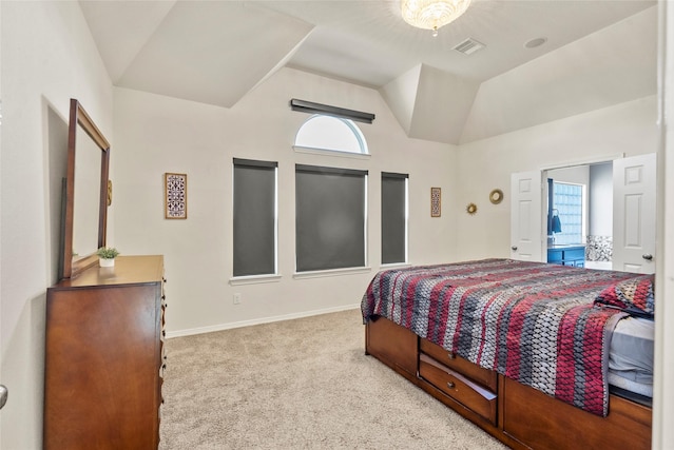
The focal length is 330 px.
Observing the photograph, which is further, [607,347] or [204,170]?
[204,170]

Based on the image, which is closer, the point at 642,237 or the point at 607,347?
the point at 607,347

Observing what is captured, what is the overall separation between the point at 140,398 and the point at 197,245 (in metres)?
2.44

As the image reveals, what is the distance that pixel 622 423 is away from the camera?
4.62 ft

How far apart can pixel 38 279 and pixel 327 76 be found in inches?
154

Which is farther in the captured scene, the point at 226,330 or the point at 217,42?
the point at 226,330

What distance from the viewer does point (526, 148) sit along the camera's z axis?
471 centimetres

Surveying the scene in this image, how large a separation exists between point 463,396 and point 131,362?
185cm

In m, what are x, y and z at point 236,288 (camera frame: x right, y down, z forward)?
(-1.17, 0.74, 3.91)

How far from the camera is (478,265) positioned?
3.30 metres

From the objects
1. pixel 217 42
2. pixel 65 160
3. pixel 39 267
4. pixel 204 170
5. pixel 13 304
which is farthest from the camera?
pixel 204 170

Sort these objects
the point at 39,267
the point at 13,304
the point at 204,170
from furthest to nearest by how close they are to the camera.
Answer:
the point at 204,170 → the point at 39,267 → the point at 13,304

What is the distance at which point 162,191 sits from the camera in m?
3.52

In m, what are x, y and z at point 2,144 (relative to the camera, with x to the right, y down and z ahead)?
(-1.06, -0.25, 1.06)

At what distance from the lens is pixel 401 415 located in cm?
212

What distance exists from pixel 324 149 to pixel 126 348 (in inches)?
138

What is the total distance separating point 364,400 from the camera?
2291 millimetres

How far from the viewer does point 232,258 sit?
3899mm

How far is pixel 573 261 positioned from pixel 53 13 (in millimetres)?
7100

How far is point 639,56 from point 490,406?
3.69 m

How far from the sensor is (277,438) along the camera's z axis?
1.91 meters

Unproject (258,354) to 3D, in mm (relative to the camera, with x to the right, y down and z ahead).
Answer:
(-718, 1193, 3082)

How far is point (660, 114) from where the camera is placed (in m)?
0.37
